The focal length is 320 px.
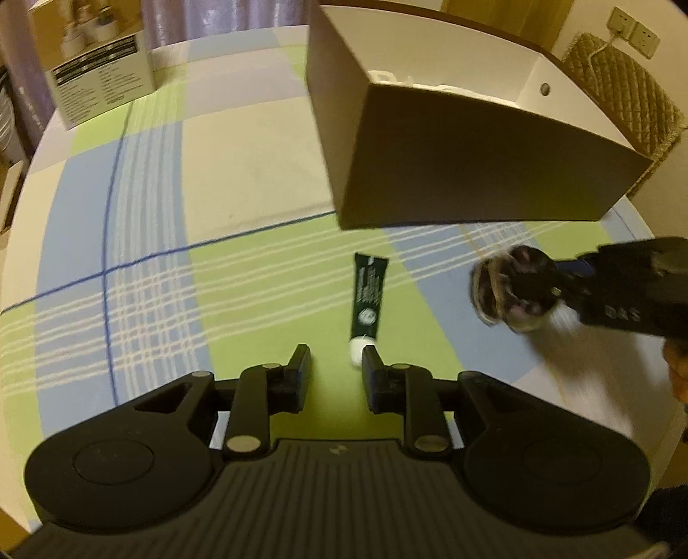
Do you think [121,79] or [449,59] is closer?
[121,79]

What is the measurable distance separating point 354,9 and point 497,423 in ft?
1.29

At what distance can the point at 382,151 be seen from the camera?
0.18 meters

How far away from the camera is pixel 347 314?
20.6 cm

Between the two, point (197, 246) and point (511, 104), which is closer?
point (197, 246)

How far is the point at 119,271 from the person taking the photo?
196 millimetres

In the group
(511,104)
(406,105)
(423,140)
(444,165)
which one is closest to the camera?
(406,105)

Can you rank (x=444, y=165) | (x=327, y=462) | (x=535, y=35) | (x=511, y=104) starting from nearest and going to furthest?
(x=327, y=462) < (x=444, y=165) < (x=511, y=104) < (x=535, y=35)

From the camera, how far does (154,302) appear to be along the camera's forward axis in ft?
0.62

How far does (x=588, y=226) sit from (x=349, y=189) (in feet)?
1.00

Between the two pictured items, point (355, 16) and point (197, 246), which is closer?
point (197, 246)

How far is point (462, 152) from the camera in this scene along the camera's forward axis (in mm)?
185

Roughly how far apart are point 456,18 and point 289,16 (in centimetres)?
119.0

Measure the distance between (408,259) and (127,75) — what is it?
38.3 cm

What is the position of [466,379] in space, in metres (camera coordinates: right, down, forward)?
(0.040, 0.033, 0.091)

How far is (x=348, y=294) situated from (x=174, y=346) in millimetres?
120

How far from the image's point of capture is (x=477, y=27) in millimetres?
294

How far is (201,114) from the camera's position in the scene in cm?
29.3

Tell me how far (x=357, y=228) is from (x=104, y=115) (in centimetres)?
34.7

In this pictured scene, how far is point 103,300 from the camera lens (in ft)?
0.60

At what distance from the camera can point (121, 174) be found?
0.24 m

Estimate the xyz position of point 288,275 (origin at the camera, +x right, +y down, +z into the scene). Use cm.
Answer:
(-3.4, 0.1, 21.5)

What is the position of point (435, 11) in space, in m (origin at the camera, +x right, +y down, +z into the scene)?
(0.117, -0.317, 0.276)
